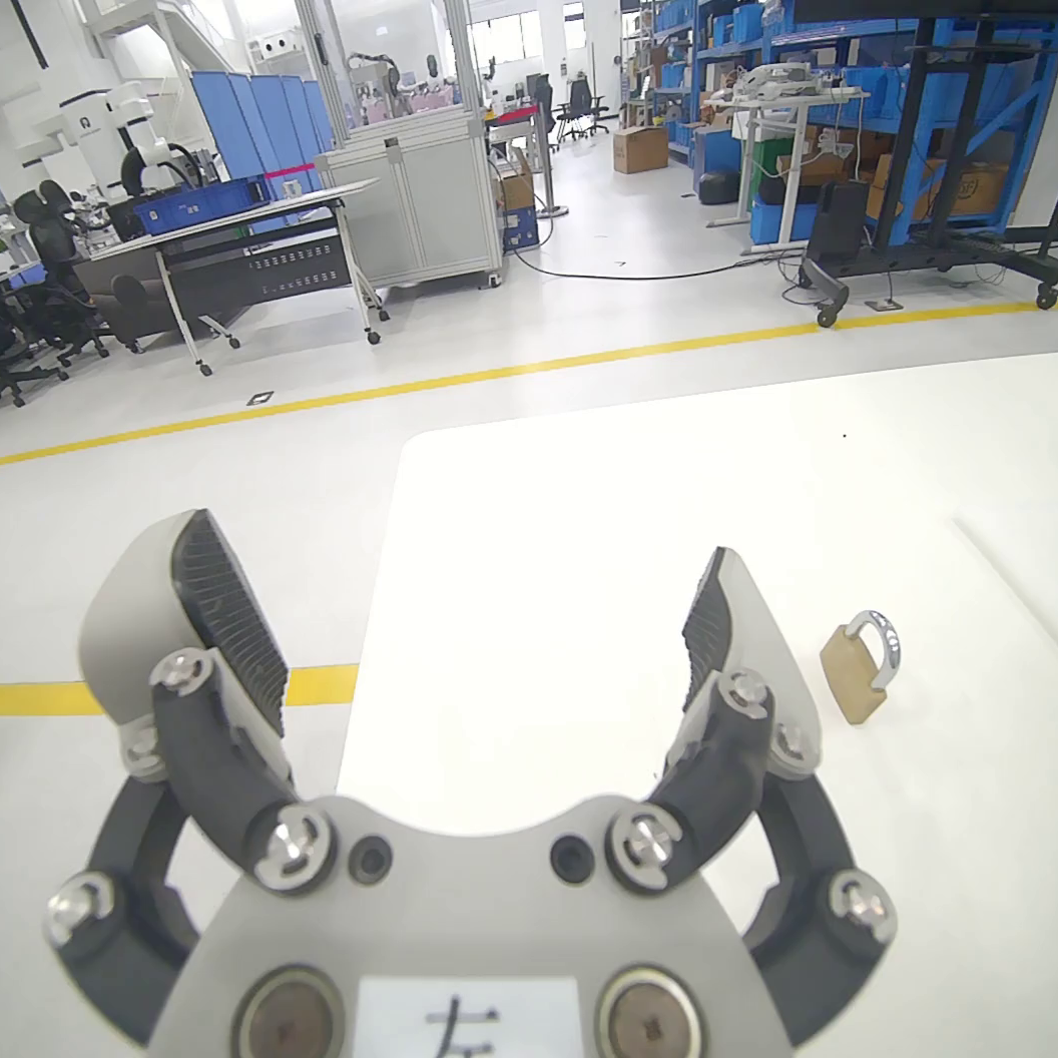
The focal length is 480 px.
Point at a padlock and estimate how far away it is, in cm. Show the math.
Pixel: (851, 674)
Edge pixels: (844, 624), (883, 701)
Size in the image = √((883 − 844)² + (701 − 624)²) = 86 px
Physical size ≈ 4.3 cm
Depth = focal length × physical size ÷ size in the image = 480 × 4.3 ÷ 86 = 24.0 cm
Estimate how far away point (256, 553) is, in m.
1.59
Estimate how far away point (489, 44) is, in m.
5.61
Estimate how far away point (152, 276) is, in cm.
314.0
